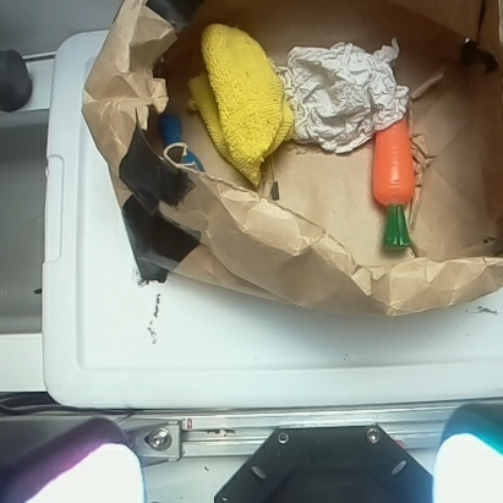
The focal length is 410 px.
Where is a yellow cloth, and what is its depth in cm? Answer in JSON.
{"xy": [240, 100], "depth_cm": 25.1}
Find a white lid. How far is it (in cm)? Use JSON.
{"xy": [307, 344], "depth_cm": 27.7}
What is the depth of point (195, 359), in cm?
27.9
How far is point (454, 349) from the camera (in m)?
0.276
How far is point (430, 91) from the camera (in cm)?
28.6
